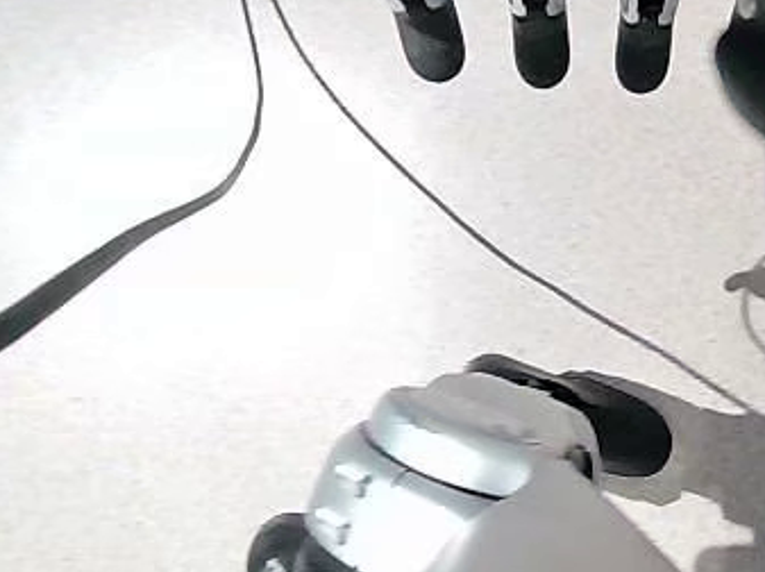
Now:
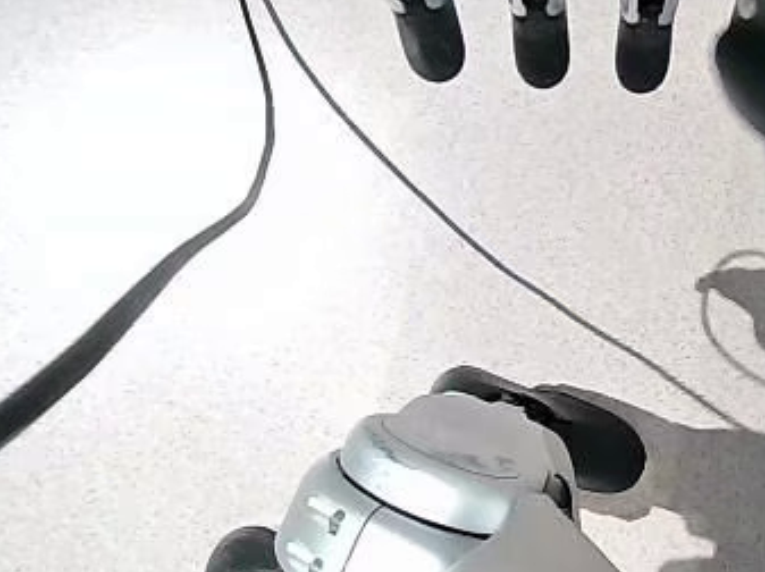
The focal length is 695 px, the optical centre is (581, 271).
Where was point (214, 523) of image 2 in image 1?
[254, 511]
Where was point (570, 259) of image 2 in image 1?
[592, 247]
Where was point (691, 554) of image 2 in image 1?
[725, 540]
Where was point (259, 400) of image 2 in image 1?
[293, 391]
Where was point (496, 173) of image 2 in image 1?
[516, 164]
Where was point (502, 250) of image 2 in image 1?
[525, 240]
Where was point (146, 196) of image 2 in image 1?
[180, 196]
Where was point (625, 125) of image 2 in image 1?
[643, 112]
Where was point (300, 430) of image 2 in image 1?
[333, 419]
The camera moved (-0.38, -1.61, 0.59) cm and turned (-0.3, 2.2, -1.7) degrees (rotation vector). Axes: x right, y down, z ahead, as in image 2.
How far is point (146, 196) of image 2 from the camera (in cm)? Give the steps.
Same point in image 1: (180, 196)
Lens distortion: small
With the camera's turn undone = (180, 196) rotated by (0.3, -2.2, 1.7) degrees = (146, 178)
Disparity in y = 178 - 196 = -18 px
Pixels from centre = 178 - 271 = -93 px
Depth = (focal length * move down - pixels from centre * move ahead) / disparity = (695 * (-1.61) - (-93) * 0.59) / (-18) = (-1118.95 - (-54.87)) / (-18) = -1064.08 / (-18) = 59.1 cm
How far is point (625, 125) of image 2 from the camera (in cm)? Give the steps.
Same point in image 1: (643, 112)
Lens distortion: small
With the camera's turn undone = (643, 112) rotated by (0.3, -2.2, 1.7) degrees = (621, 110)
Disparity in y = 110 - 125 = -15 px
Pixels from centre = 110 - 271 = -161 px
Depth = (focal length * move down - pixels from centre * move ahead) / disparity = (695 * (-1.61) - (-161) * 0.59) / (-15) = (-1118.95 - (-94.99)) / (-15) = -1023.96 / (-15) = 68.3 cm
